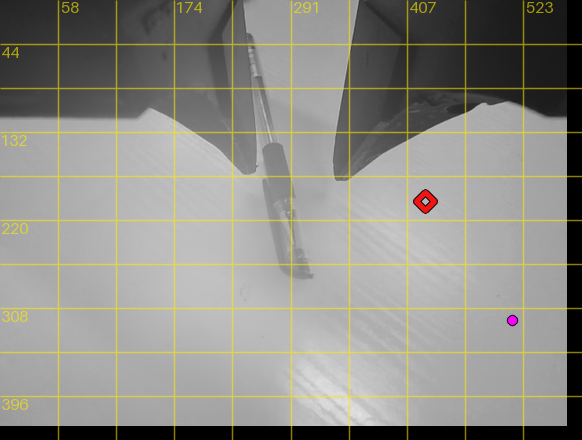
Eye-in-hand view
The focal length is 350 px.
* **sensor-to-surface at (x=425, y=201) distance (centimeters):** 16.8
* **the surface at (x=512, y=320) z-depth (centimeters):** 14.4
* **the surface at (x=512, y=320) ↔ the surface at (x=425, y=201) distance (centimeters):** 6.2
